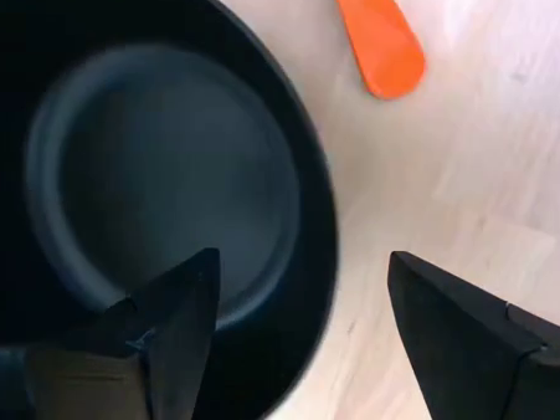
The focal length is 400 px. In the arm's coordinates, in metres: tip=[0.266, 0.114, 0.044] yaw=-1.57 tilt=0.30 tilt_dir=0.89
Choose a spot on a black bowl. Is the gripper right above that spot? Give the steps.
Black bowl: pixel (4, 34)
Where the gripper would land: (319, 238)
Error right in the image ≈ -0.102 m
Error up in the image ≈ 0.070 m
Image right, in the arm's axes = (cos(yaw), sin(yaw)) = (cos(-1.57), sin(-1.57)) = (0.001, -1.000)
Image up, in the arm's axes = (-sin(yaw), cos(yaw)) = (1.000, 0.001)
Move = error right * image right + error up * image up = -0.102 * (0.001, -1.000) + 0.070 * (1.000, 0.001) = (0.070, 0.102) m
New position = tip + move = (0.266, 0.114) + (0.070, 0.102) = (0.336, 0.216) m
Distance to move = sqrt(0.070^2 + 0.102^2) = 0.124 m
Lined up (within 0.02 m)? 0.124 >= 0.02, so no
